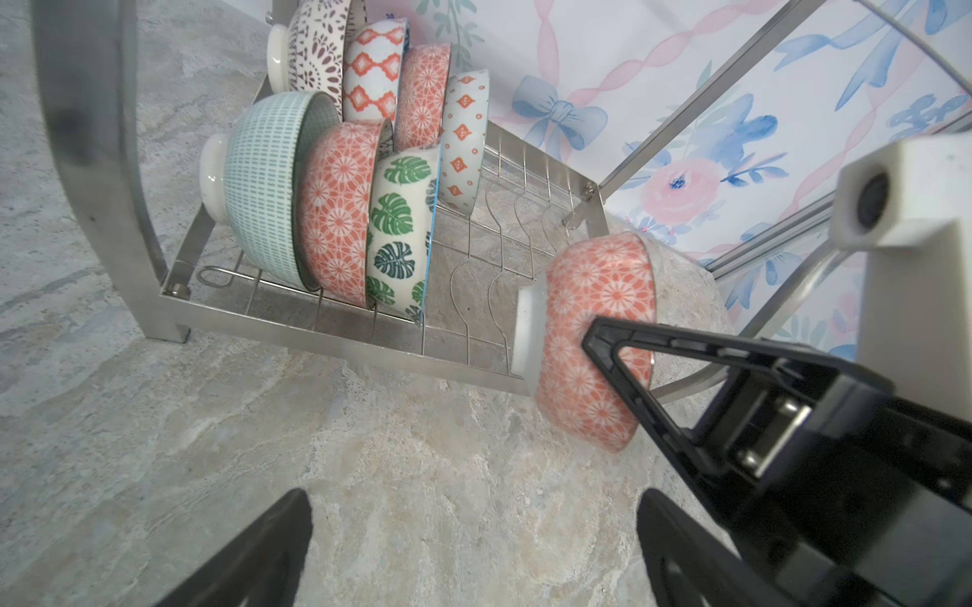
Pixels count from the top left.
Is the robot's tool lined up with the eighth bowl at pixel <582, 294>, allowing 0.033 metres of error?
A) No B) Yes
Answer:
A)
If the end effector travels 0.04 metres straight along where it's pointed, does it stop short of the eighth bowl at pixel <582, 294>?
A) No B) Yes
Answer:
B)
